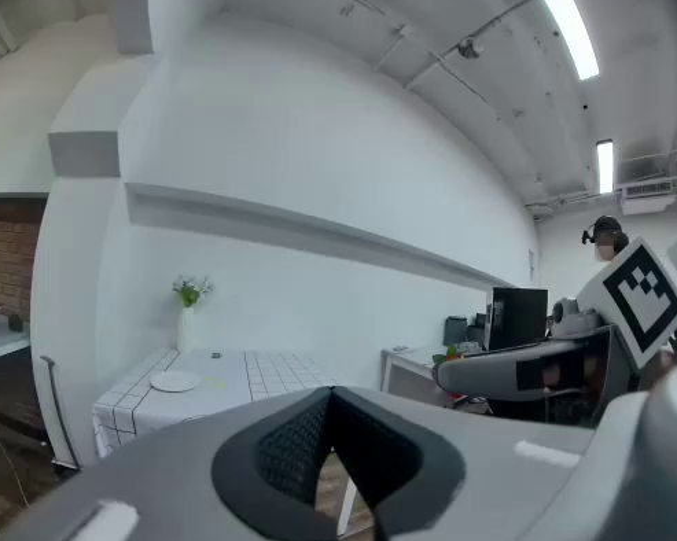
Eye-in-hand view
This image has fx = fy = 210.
(1) How far does the surface at (x=298, y=267) sit from the surface at (x=304, y=169)? Use cm.
Solution: 51.1 centimeters
(2) Report the depth value at the surface at (x=359, y=341). Use cm.
Solution: 126.7 centimeters
(3) Where along the depth axis is the surface at (x=162, y=268), counting from the camera? Use cm.
Solution: 80.9 centimeters
(4) Need the farther of the surface at (x=304, y=169) and the surface at (x=423, y=166) from the camera.
Solution: the surface at (x=423, y=166)
(5) Is the surface at (x=298, y=267) less than 70 centimeters from the camera?
Solution: no
